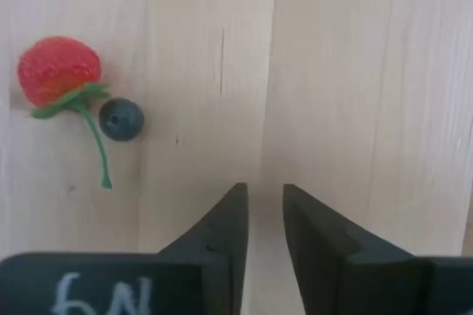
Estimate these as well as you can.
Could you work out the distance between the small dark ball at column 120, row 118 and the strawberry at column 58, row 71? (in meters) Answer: 0.024m
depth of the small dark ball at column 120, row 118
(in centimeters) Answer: 10.3cm
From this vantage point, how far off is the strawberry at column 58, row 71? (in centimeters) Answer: 9.4cm
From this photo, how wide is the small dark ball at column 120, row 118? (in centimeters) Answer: 1.6cm
